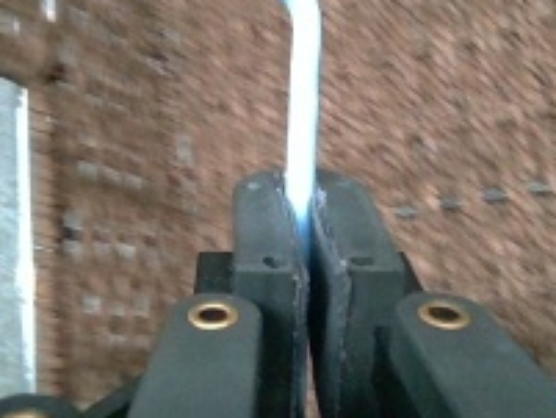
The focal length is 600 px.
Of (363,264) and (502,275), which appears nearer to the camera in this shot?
(363,264)

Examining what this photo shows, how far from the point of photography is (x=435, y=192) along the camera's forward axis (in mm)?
188

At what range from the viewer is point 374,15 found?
20.1 cm

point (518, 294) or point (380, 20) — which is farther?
point (380, 20)

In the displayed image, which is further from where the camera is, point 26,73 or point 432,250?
point 432,250

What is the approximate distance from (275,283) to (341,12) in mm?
150

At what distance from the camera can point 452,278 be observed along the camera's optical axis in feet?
0.603

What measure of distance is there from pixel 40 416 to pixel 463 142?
0.156 meters

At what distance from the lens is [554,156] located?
0.178 meters

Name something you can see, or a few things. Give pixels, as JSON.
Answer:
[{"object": "blue wire", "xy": [302, 62]}]

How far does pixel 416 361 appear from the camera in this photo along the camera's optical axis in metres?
0.067

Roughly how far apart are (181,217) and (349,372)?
144 mm

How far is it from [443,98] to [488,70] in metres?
0.015

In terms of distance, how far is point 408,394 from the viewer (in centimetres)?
7.2

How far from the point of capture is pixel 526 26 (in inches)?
7.24

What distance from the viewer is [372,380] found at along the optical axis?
81 mm

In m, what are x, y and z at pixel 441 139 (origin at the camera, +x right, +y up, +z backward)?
(0.050, 0.022, -0.189)

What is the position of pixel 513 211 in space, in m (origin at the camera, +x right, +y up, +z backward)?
(0.068, -0.001, -0.180)
